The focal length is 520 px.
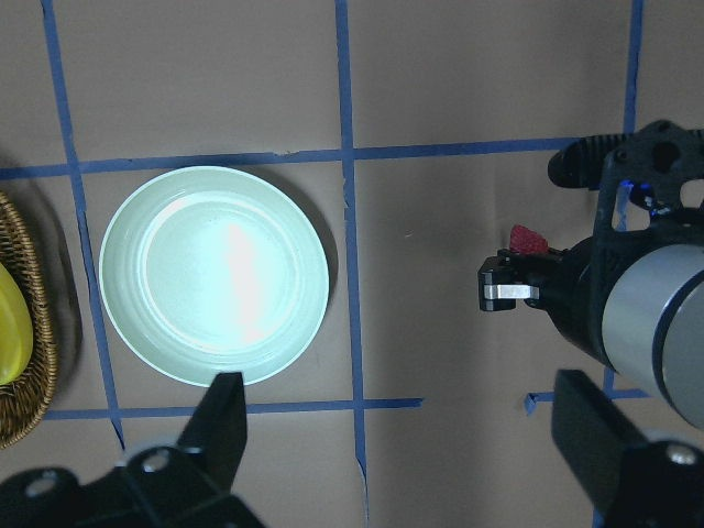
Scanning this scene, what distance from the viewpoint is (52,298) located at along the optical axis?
0.473 meters

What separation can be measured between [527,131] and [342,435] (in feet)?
1.079

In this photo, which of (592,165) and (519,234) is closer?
(592,165)

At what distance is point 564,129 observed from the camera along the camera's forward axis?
1.428ft

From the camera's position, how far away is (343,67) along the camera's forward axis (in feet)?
1.393

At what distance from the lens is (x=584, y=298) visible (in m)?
0.264

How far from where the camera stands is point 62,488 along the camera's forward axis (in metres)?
0.093

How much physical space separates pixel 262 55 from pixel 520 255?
10.30 inches

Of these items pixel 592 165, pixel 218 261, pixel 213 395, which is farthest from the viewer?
pixel 218 261

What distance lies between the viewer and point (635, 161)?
25.5cm

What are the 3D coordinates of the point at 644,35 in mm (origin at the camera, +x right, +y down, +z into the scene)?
(231, -185, 418)

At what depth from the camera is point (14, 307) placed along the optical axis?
1.438ft

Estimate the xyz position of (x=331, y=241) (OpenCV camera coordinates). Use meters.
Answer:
(-0.026, -0.018, 0.458)

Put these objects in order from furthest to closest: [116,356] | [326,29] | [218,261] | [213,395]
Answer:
[116,356]
[218,261]
[326,29]
[213,395]

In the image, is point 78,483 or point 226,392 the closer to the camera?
point 78,483

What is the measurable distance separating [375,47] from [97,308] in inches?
13.39

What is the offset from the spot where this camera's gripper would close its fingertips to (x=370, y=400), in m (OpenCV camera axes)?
(-0.003, 0.095, 0.335)

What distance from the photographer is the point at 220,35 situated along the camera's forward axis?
0.419m

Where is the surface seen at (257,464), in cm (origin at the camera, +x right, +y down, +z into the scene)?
(-10.2, 20.2, 51.1)

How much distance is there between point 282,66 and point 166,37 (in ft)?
0.316

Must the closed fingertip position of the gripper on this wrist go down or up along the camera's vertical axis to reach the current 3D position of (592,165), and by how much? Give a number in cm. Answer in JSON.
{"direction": "up", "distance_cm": 9.1}

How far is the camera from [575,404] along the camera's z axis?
5.15 inches

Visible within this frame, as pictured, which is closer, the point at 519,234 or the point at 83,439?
the point at 519,234

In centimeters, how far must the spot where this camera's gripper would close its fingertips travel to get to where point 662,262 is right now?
14.3

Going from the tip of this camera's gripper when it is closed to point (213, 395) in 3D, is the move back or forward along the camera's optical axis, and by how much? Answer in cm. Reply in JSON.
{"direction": "back", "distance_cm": 3.0}

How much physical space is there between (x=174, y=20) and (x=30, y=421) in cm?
37.5

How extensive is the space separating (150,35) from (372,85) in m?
0.186
